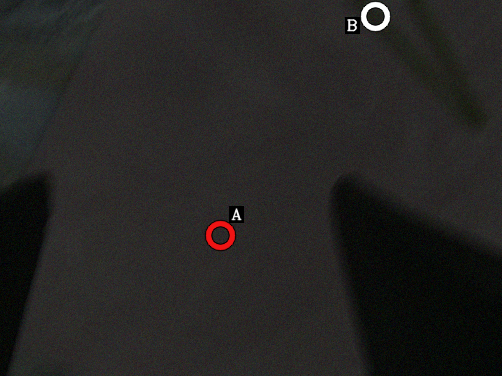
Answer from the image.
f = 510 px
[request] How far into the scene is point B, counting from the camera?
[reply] It's about 31.9 cm away.
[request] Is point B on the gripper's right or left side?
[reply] Right, judging by the image.
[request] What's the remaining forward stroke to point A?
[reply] Around 7.6 cm forward.
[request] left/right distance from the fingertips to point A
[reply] Roughly 1.3 cm right.
